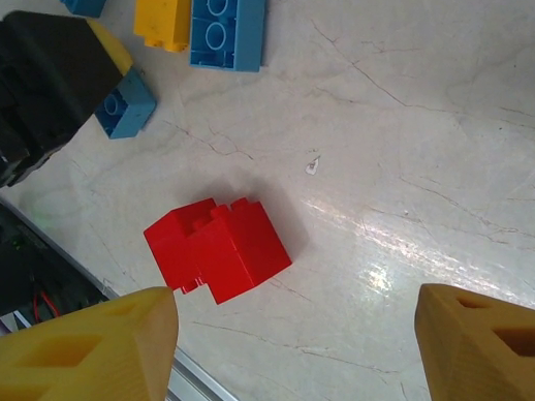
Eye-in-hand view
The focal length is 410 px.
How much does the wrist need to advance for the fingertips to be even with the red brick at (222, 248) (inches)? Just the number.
3.6
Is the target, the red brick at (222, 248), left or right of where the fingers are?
left
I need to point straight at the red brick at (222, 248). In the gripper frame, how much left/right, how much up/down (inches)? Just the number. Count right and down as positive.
-1.4, 2.3
